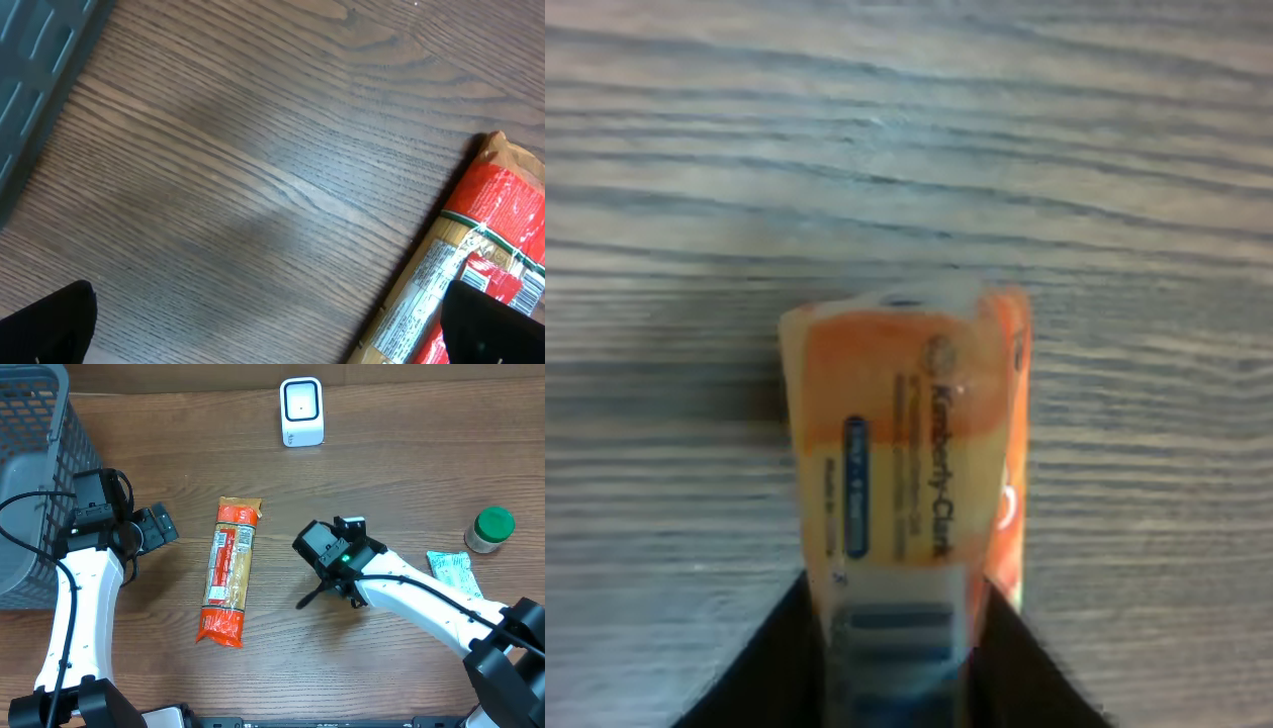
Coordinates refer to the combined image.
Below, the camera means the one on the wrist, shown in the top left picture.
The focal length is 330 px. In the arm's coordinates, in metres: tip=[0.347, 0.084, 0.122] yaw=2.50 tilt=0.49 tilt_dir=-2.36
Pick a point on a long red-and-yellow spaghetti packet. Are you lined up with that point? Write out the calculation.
Long red-and-yellow spaghetti packet: at (485, 273)
Going straight down, the gripper lands at: (247, 237)
Offset right in the picture ≈ 0.143 m
Offset up in the picture ≈ -0.018 m
Picture right, in the arm's axes = (cos(yaw), sin(yaw)) = (cos(2.50), sin(2.50)) = (-0.801, 0.598)
Picture up, in the arm's axes = (-sin(yaw), cos(yaw)) = (-0.598, -0.801)
Move = offset right * picture right + offset up * picture up = 0.143 * (-0.801, 0.598) + (-0.018) * (-0.598, -0.801) = (-0.104, 0.100) m
Goal = tip + move = (0.347, 0.084) + (-0.104, 0.100) = (0.243, 0.184) m
Distance to move = sqrt((-0.104)^2 + 0.100^2) = 0.144 m
Lined up (within 0.02 m)? 0.144 >= 0.02, so no
